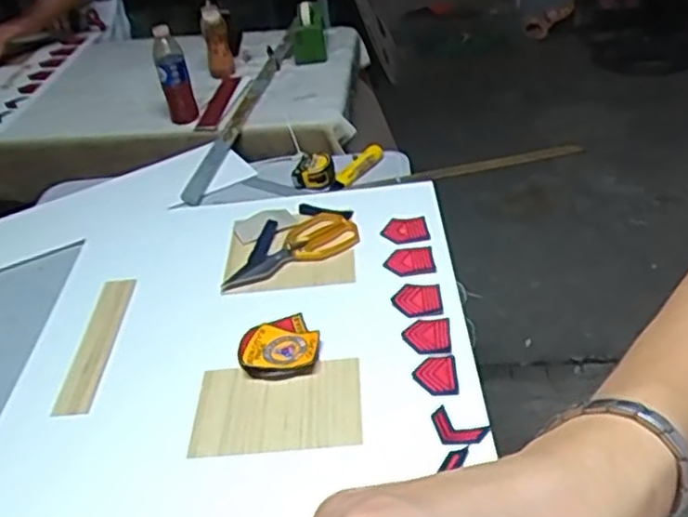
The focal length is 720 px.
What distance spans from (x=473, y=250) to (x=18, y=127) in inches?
49.32

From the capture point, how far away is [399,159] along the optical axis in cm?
129.5

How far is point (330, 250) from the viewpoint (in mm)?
1087

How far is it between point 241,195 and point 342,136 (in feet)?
0.96

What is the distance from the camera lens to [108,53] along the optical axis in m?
2.10

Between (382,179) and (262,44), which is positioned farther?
(262,44)

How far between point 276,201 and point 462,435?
0.56 meters

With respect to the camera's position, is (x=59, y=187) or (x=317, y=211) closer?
(x=317, y=211)

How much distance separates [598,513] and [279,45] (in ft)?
5.87

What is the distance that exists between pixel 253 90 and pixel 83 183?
0.47m

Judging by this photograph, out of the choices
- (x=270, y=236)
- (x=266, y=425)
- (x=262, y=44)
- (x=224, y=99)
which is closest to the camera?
(x=266, y=425)

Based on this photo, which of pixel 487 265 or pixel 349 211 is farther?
pixel 487 265

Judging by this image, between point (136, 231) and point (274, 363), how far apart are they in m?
0.48

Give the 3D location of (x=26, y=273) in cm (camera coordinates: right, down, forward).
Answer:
(-51.3, 2.5, 115.5)

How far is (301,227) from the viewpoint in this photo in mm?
1133

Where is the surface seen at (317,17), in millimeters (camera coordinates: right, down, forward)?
(-68, -606, 1798)

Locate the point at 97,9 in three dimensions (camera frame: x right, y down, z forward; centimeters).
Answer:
(-77.3, -78.0, 224.1)

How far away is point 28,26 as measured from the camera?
2007 millimetres

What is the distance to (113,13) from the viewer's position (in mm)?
2248

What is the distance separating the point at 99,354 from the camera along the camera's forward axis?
0.98 m

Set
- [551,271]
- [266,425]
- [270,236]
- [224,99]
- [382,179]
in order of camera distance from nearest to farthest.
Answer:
[266,425] → [270,236] → [382,179] → [224,99] → [551,271]

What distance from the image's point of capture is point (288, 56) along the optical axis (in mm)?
1811

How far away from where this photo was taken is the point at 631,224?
7.261 feet
